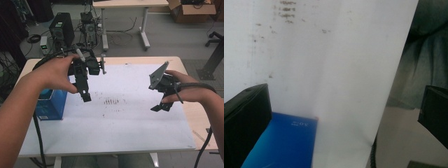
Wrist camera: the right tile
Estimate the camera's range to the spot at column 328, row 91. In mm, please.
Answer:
325 millimetres
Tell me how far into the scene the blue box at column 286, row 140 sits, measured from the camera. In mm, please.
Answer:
257 millimetres
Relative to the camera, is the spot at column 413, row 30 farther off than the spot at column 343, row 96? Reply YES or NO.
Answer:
YES
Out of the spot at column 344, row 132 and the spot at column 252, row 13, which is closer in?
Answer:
The spot at column 252, row 13
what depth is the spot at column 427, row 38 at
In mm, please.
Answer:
447 millimetres
